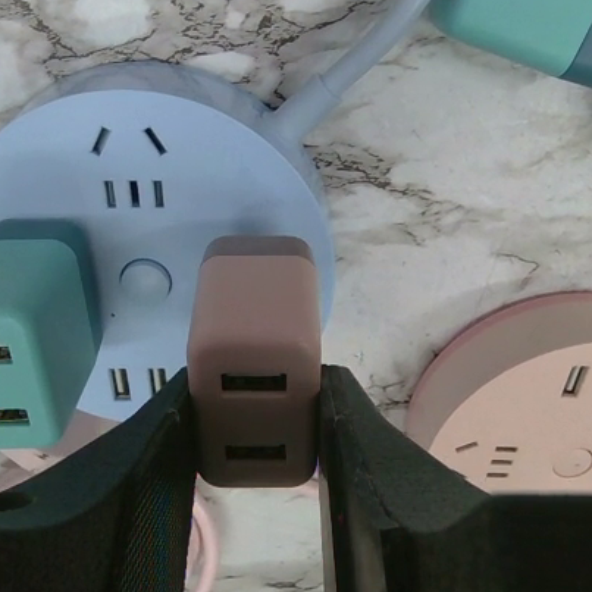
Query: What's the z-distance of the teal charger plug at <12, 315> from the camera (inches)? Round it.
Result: 5
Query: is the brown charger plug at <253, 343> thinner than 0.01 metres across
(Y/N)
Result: N.
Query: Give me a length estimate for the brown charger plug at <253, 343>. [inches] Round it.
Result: 2
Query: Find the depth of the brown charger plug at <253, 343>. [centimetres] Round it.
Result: 12
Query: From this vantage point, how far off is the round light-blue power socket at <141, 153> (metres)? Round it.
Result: 0.16
